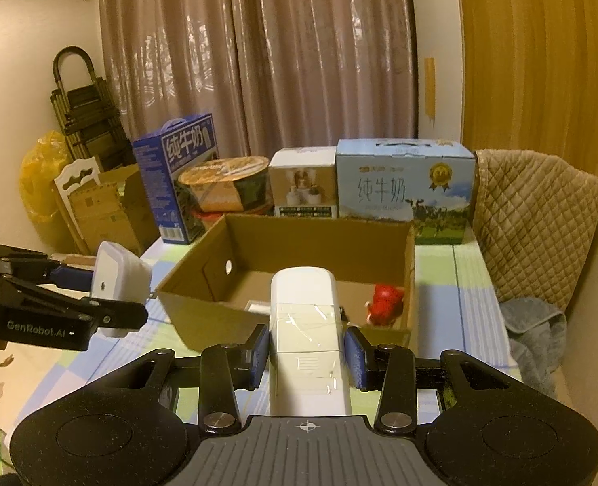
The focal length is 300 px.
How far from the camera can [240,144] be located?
1589mm

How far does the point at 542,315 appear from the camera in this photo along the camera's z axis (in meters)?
0.598

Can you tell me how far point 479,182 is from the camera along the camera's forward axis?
0.580 metres

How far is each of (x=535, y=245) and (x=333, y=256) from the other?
553 millimetres

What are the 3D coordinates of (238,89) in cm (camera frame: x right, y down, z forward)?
(-31.9, -80.6, 141.8)

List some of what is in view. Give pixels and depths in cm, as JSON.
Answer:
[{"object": "cardboard box", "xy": [211, 316], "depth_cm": 36.1}]

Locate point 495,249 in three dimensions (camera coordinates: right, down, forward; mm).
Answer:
(478, 9, 629)

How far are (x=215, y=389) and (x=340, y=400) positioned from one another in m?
0.068

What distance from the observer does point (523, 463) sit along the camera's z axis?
0.106 ft

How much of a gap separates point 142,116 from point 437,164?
6.082 ft

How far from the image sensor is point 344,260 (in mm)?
513

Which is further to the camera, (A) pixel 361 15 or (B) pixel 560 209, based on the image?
(A) pixel 361 15

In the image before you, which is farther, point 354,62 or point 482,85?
point 354,62

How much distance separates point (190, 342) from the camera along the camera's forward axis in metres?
0.429

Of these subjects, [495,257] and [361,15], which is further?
[361,15]

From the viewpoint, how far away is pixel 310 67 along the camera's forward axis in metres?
1.313

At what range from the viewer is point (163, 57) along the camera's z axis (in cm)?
138.3

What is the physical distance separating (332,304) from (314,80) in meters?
1.458
